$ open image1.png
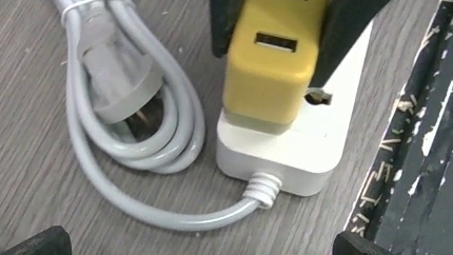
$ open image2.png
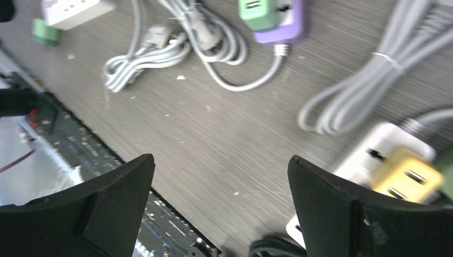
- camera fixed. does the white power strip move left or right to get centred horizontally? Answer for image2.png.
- Right
